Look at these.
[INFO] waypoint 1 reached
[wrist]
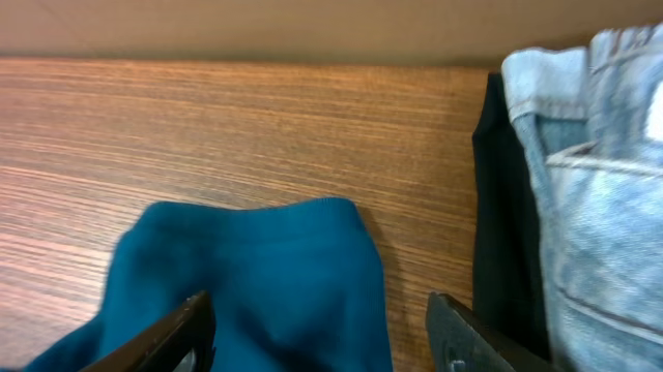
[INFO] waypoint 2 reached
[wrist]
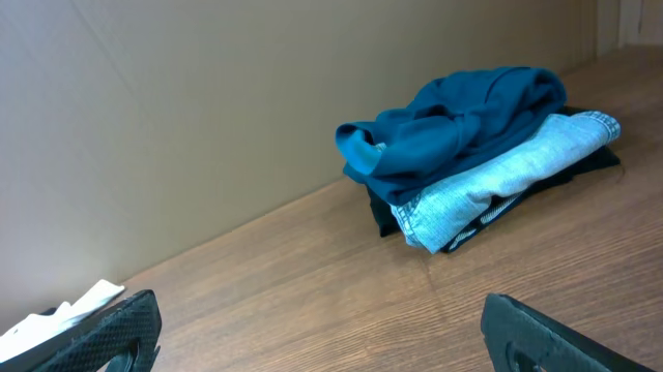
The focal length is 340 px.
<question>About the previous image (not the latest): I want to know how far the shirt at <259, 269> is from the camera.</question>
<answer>Depth: 15.9 cm.</answer>
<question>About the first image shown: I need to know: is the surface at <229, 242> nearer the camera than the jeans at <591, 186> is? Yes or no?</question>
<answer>No</answer>
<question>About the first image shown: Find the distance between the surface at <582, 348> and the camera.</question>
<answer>The camera is 8.3 cm from the surface at <582, 348>.</answer>
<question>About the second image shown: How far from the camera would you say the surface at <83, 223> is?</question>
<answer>The surface at <83, 223> sits about 62.6 cm away.</answer>
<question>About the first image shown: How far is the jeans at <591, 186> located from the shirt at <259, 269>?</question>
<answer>That's roughly 13.0 cm.</answer>
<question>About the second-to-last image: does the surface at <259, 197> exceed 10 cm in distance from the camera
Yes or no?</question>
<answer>Yes</answer>
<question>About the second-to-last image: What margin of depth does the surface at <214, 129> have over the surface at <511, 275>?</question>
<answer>Depth difference is 7.7 cm.</answer>
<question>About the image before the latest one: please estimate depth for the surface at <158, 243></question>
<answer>16.1 cm from the camera.</answer>
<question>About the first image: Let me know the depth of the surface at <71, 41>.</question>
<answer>Looks like 24.4 cm.</answer>
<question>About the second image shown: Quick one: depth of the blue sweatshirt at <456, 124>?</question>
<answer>Estimated at 36.8 cm.</answer>
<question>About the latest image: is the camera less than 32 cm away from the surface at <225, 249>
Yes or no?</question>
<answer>No</answer>
